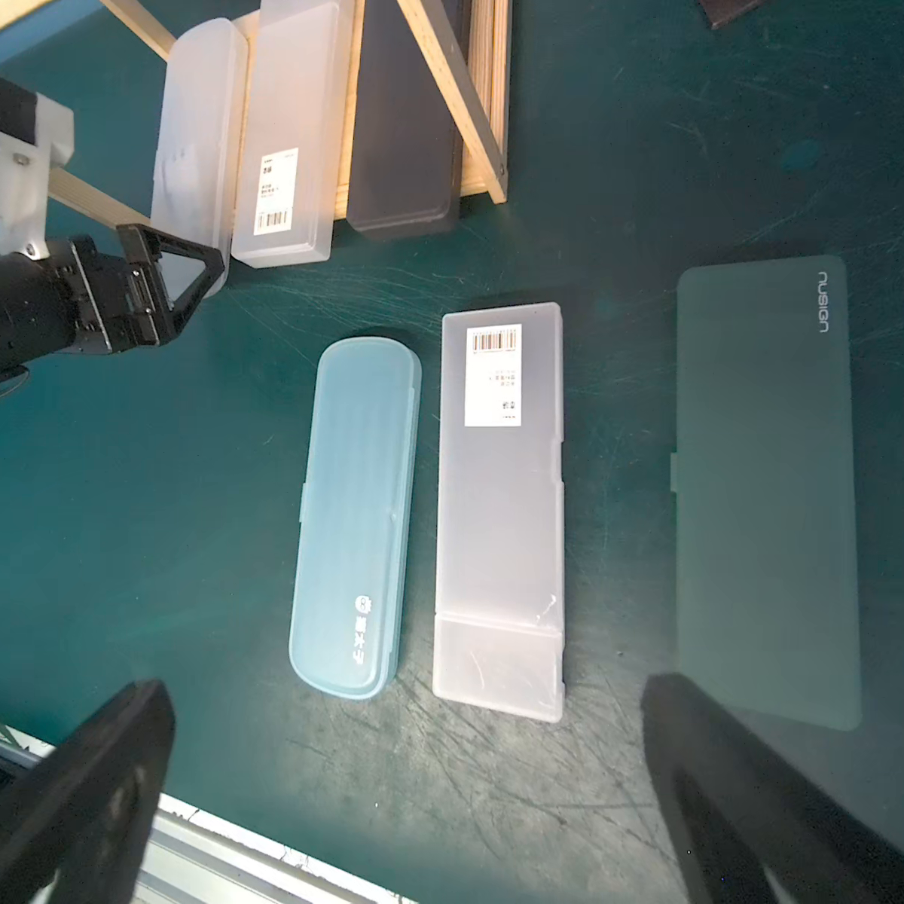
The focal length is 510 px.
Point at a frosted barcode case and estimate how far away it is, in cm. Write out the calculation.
Pixel: (503, 494)
Endpoints: (438, 512), (563, 512)
Apparent size = 563 - 438 = 125 px
True size ≈ 7.0 cm
Depth = focal length · true size / apparent size = 510 · 7.0 / 125 = 28.6 cm
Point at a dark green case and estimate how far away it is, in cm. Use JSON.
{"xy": [765, 378], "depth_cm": 24.5}
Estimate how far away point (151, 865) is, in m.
0.390
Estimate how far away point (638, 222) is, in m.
0.297
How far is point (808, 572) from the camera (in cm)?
23.0
